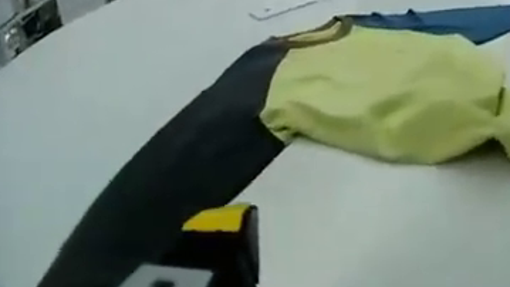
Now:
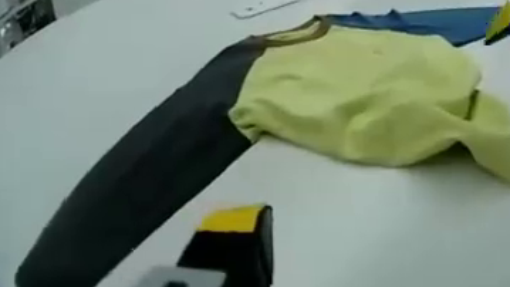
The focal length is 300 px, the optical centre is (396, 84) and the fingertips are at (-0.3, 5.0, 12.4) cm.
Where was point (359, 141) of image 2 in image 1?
[393, 140]
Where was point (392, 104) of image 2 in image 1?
[425, 102]
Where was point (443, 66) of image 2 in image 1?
[470, 64]
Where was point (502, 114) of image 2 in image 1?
out of view
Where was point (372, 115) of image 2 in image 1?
[406, 114]
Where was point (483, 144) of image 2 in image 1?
out of view
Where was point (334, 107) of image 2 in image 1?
[367, 106]
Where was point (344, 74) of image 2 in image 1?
[371, 74]
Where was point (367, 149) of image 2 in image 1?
[402, 148]
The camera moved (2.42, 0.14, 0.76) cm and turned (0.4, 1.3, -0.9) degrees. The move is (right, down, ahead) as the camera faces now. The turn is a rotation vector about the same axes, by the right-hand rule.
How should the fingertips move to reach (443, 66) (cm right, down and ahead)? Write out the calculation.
Match in image 1: (470, 64)
Lens distortion: small
With the camera's turn undone = (470, 64) rotated by (-0.4, -1.3, 0.9) degrees = (463, 67)
Disparity in x = 463 - 443 = 20 px
Pixels from centre = 463 - 396 = 67 px
Depth = (focal length * move right - pixels from centre * move ahead) / disparity = (300 * 2.42 - 67 * 0.76) / 20 = (726 - 50.92) / 20 = 675.08 / 20 = 33.8 cm
Right of the camera = (x - centre x) * depth / focal length = (443 - 396) * 33.8 / 300 = 5.3 cm
Down from the camera = (y - centre y) * depth / focal length = (66 - 84) * 33.8 / 300 = -2.0 cm
From the fingertips = (right, down, depth) - fingertips = (5.3, -2.0, 33.8) - (-0.3, 5.0, 12.4) = (5.6, -7.0, 21.4) cm
Between the fingers? no
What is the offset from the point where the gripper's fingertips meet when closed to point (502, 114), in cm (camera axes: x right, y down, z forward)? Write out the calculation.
Match in image 1: out of view, so can't triangulate
Depth by eye ~ 28.0 cm
Right of the camera ~ 10.4 cm
Down from the camera ~ 3.0 cm
From the fingertips = (right, down, depth) - fingertips = (10.4, 3.0, 28.0) - (-0.3, 5.0, 12.4) = (10.7, -2.0, 15.6) cm
Between the fingers? no
